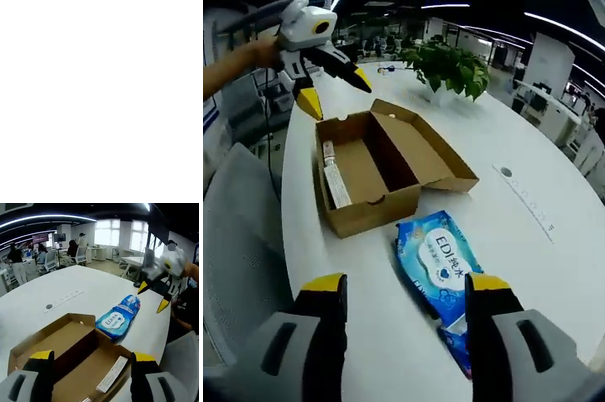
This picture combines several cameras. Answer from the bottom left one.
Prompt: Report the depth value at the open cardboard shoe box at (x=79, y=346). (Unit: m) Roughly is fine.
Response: 0.25

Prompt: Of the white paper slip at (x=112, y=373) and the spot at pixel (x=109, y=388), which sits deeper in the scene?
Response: white paper slip at (x=112, y=373)

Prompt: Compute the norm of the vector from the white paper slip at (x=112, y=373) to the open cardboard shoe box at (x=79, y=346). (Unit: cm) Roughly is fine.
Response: 12

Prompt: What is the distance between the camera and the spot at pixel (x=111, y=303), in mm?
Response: 535

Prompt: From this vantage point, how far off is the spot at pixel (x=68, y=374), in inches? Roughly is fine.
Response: 9

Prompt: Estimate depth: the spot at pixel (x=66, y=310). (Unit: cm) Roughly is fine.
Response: 47

